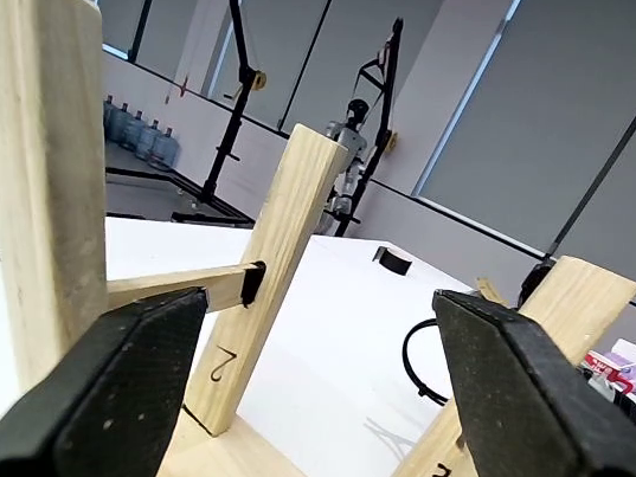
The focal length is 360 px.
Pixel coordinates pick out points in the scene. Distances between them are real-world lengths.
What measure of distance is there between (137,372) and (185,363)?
0.024m

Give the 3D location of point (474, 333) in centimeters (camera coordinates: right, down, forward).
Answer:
(3.4, 2.0, 7.5)

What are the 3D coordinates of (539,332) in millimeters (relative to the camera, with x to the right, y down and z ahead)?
(42, 18, 66)

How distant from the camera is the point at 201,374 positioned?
0.846 ft

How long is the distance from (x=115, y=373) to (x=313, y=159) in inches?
6.98

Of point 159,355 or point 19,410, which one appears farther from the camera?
point 159,355

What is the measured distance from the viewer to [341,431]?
332mm

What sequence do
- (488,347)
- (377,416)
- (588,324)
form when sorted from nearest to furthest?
(488,347) → (588,324) → (377,416)

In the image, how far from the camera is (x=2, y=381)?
0.808ft

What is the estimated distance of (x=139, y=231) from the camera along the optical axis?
1.837 ft

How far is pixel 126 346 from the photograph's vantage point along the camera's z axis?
0.200ft

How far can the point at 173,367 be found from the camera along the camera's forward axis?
79 millimetres

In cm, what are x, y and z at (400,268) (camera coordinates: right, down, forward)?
(23.5, 8.5, 100.4)

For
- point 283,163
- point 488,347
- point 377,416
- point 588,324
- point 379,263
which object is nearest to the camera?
point 488,347

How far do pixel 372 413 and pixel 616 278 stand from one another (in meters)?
0.286

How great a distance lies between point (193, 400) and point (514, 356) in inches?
10.12

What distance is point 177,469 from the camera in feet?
0.727

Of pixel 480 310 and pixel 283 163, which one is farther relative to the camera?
pixel 283 163

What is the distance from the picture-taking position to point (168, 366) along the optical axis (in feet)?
0.253

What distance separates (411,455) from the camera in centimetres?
18.8

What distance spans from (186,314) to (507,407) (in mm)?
71

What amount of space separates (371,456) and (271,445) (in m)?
0.106

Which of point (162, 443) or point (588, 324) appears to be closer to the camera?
point (162, 443)
